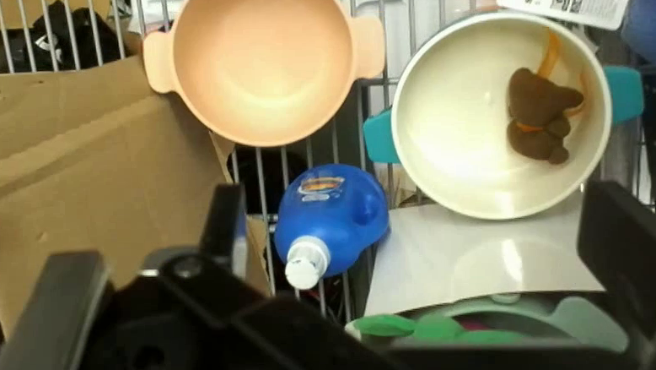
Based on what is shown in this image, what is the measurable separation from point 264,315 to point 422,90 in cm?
33.2

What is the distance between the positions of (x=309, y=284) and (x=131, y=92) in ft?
0.527

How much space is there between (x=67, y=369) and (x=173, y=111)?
0.341 m

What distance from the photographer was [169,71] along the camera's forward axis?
0.395 m

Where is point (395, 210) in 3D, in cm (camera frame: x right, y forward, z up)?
(4.9, 46.1, -1.8)

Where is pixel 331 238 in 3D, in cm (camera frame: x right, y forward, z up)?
(0.2, 37.4, -3.2)

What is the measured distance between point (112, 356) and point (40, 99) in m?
0.245

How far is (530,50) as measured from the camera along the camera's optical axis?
0.393 m

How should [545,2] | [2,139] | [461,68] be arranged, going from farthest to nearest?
[461,68] → [545,2] → [2,139]

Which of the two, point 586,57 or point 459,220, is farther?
point 459,220

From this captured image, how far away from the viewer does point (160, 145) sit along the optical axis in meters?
0.392

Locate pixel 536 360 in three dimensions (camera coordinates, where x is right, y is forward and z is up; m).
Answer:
(0.030, 0.093, -0.025)

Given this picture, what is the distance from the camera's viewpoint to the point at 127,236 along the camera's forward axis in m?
0.357

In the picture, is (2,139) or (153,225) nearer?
(2,139)

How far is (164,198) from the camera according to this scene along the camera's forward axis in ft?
1.283

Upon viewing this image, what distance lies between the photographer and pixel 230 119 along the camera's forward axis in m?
0.420

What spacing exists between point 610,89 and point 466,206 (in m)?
0.110

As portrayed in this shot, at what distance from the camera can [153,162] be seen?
384 mm

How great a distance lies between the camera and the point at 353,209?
0.402m

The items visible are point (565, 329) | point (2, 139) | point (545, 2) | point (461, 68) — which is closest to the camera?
point (2, 139)

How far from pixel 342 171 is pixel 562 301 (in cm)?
17.4

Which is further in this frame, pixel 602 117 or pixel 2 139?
pixel 602 117

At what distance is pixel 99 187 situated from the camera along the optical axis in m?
0.337
